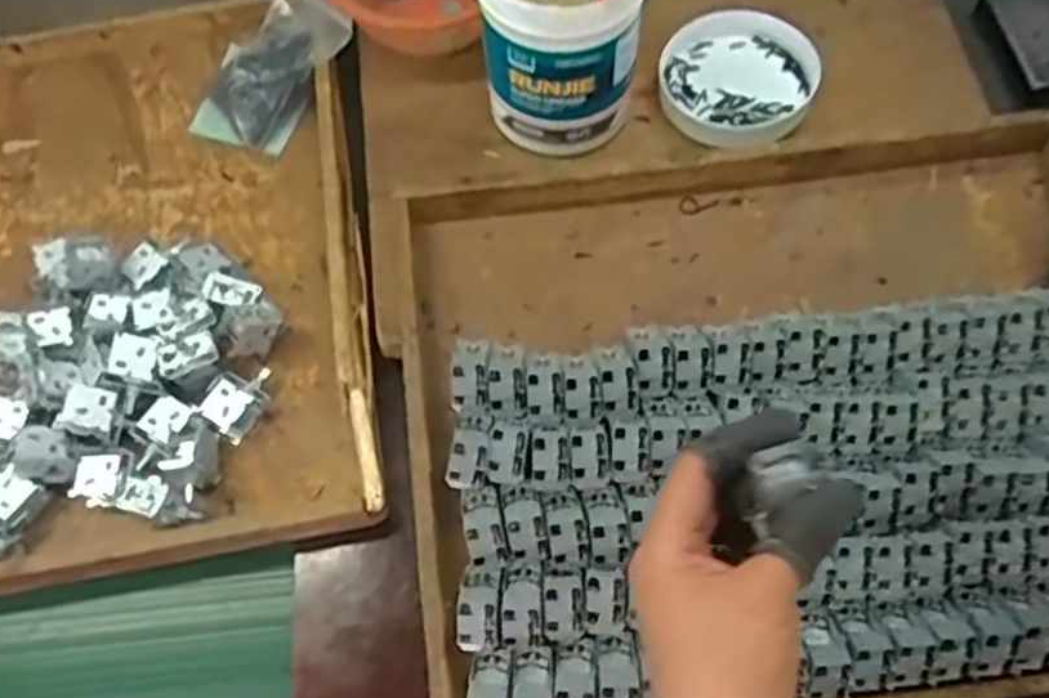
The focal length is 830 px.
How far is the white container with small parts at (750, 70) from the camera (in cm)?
68.9
